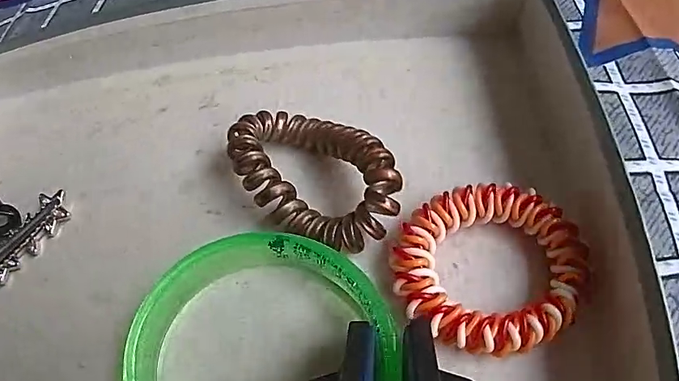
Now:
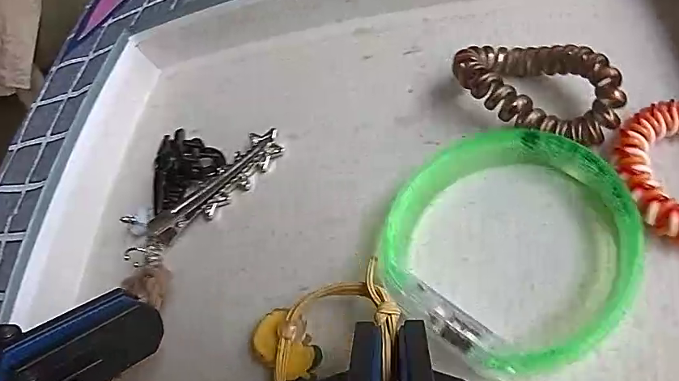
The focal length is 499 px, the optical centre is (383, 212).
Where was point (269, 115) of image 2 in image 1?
[65, 170]
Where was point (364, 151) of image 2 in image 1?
[146, 219]
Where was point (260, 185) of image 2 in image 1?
[48, 251]
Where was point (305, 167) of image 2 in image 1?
[89, 233]
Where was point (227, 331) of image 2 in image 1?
out of view
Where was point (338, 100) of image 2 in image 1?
[129, 159]
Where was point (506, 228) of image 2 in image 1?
[280, 314]
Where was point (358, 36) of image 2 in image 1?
[159, 86]
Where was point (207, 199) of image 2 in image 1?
out of view
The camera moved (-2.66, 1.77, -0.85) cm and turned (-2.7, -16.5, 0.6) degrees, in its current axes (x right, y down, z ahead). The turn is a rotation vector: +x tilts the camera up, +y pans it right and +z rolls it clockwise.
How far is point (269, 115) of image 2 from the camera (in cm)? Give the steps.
Match in image 1: (65, 170)
Lens distortion: too large to triangulate
Depth ~ 21.2 cm
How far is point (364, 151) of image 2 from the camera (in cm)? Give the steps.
Match in image 1: (146, 219)
Lens distortion: too large to triangulate
Depth ~ 18.5 cm
